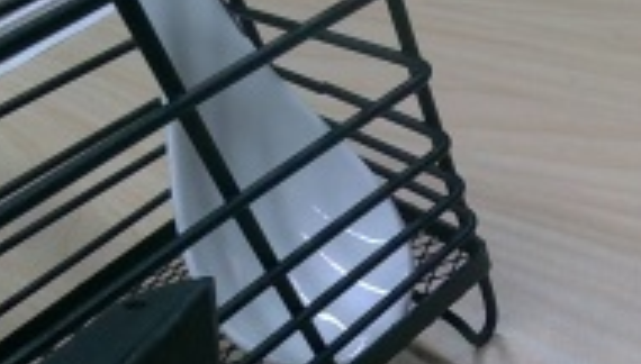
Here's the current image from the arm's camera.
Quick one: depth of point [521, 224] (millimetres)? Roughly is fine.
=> 203 millimetres
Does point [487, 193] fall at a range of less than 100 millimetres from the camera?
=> no
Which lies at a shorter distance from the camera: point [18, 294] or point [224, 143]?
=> point [224, 143]
